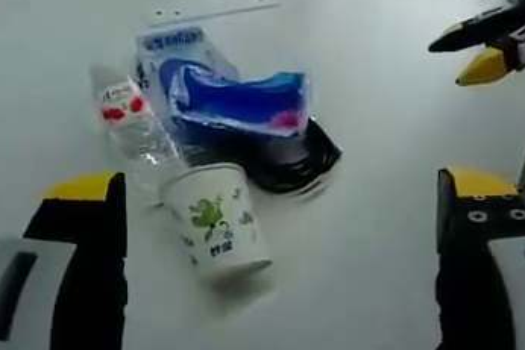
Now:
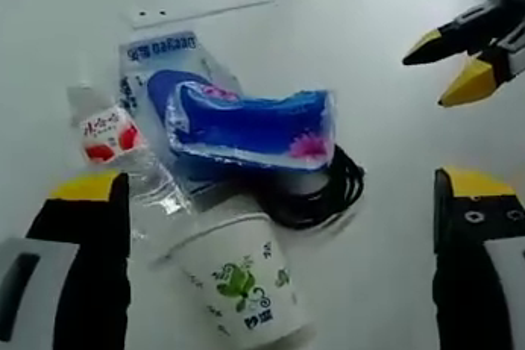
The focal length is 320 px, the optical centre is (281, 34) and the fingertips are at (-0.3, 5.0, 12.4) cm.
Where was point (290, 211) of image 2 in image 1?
[270, 175]
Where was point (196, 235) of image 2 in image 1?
[181, 176]
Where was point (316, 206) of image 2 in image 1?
[296, 174]
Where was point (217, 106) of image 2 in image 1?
[213, 84]
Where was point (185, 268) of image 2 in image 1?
[170, 205]
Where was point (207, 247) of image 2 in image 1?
[187, 186]
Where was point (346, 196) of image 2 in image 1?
[322, 165]
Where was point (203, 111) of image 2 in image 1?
[201, 87]
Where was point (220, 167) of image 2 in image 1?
[210, 132]
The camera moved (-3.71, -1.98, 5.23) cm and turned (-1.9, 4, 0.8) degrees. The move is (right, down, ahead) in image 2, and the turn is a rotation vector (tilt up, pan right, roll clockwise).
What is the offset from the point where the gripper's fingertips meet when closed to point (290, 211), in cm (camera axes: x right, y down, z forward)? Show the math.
In image 1: (270, 175)
Lens distortion: too large to triangulate
Depth ~ 23.7 cm
Right of the camera ~ 0.7 cm
Down from the camera ~ 14.7 cm
From the fingertips = (right, down, depth) - fingertips = (0.7, 14.7, 23.7) - (-0.3, 5.0, 12.4) = (1.0, 9.7, 11.3) cm
Between the fingers? no
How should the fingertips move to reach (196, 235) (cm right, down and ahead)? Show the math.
In image 1: (181, 176)
Lens distortion: too large to triangulate
Depth ~ 15.8 cm
Right of the camera ~ -5.1 cm
Down from the camera ~ 12.0 cm
From the fingertips = (right, down, depth) - fingertips = (-5.1, 12.0, 15.8) - (-0.3, 5.0, 12.4) = (-4.8, 7.0, 3.4) cm
Between the fingers? no
